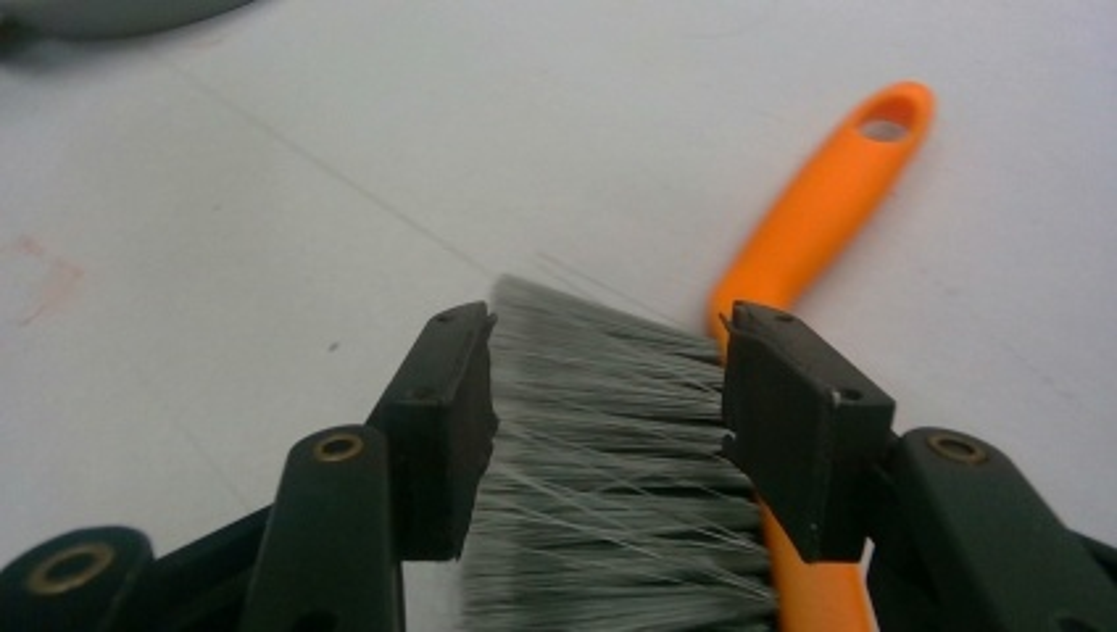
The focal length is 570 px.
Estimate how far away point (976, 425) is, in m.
0.138
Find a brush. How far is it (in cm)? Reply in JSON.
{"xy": [625, 538], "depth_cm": 11.5}
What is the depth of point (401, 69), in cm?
24.4
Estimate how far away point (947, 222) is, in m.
0.170
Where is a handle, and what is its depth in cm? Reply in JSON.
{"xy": [836, 190], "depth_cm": 17.0}
